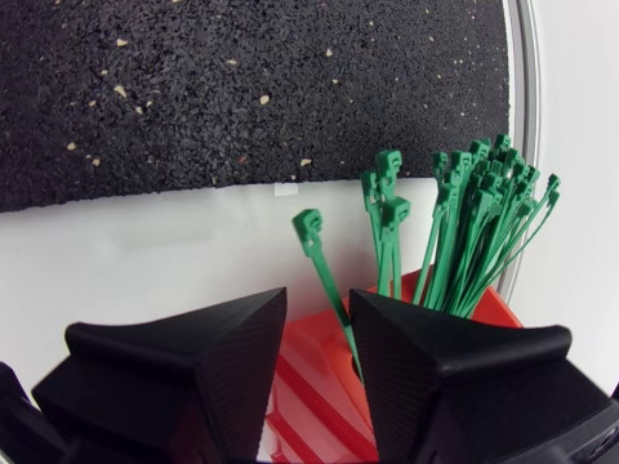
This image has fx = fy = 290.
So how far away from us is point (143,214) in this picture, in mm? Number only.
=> 116
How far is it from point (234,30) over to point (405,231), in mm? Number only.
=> 186
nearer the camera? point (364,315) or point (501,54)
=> point (364,315)
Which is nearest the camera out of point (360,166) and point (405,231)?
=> point (360,166)
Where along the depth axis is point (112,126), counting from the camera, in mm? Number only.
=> 90
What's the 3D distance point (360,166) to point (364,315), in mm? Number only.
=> 106
